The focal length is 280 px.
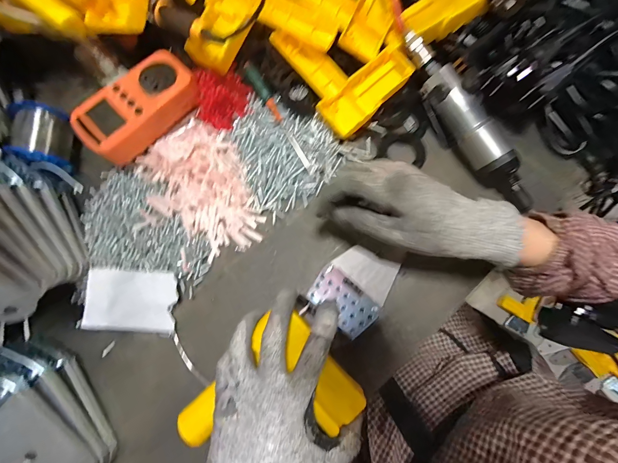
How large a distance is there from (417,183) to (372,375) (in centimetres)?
19.5

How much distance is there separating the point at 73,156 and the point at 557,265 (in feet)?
1.655

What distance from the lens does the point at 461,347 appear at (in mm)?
446

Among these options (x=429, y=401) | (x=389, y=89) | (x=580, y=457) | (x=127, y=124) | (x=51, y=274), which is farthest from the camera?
(x=429, y=401)

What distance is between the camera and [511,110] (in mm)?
353

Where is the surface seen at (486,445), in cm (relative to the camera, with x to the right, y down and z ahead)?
(15.4, 18.7, 24.2)

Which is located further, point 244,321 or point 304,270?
point 304,270

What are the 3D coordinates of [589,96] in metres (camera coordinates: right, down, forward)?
(0.304, -0.146, 0.301)

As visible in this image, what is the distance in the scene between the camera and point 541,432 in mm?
205

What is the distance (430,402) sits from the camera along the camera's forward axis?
1.211ft

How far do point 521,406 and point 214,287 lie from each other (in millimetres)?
313

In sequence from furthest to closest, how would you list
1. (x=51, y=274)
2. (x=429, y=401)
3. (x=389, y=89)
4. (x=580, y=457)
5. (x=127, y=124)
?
1. (x=429, y=401)
2. (x=389, y=89)
3. (x=127, y=124)
4. (x=51, y=274)
5. (x=580, y=457)

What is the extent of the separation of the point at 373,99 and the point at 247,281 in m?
0.261

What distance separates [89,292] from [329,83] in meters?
0.355

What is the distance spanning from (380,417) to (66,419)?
1.205 ft

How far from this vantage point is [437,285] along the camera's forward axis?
0.302 metres

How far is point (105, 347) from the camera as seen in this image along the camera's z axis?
0.962ft

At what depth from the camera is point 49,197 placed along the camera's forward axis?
0.951 ft

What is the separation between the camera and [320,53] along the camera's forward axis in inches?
12.52

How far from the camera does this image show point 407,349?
28.7 cm

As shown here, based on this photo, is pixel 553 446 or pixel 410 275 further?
pixel 410 275

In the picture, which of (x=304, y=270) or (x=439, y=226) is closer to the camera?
(x=439, y=226)

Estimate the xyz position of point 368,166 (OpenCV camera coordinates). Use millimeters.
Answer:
(51, -56, 237)
